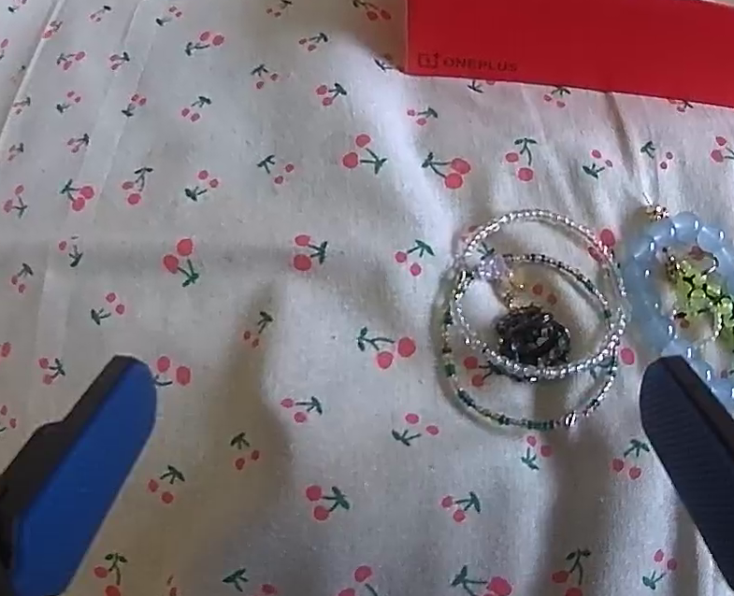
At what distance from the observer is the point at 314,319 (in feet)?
0.619

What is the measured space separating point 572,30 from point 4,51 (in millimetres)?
302

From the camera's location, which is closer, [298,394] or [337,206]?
[298,394]

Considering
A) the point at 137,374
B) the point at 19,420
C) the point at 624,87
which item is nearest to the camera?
the point at 137,374

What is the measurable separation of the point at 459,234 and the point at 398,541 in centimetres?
10.6

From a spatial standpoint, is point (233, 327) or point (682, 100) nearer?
point (233, 327)

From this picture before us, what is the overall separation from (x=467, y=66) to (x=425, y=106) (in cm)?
2.5

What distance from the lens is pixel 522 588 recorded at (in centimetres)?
15.5

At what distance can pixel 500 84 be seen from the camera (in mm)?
223

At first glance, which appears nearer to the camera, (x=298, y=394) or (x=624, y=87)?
(x=298, y=394)

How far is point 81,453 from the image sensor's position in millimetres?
82

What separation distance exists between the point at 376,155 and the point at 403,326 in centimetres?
6.4

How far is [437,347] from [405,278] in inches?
1.01

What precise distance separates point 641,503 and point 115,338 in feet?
0.605

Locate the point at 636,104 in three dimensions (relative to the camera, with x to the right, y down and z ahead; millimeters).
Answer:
(114, -79, 214)

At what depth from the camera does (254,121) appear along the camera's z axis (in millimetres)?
216

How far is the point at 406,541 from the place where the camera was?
6.31 inches

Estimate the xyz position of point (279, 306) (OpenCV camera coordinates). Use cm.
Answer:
(-2.9, 0.3, 19.0)

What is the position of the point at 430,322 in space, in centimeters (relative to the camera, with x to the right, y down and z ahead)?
(2.1, 0.8, 18.9)

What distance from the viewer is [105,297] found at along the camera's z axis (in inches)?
7.77

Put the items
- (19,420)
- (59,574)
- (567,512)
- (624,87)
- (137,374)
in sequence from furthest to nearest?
1. (624,87)
2. (19,420)
3. (567,512)
4. (137,374)
5. (59,574)

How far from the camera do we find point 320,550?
158 millimetres

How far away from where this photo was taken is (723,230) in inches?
7.63
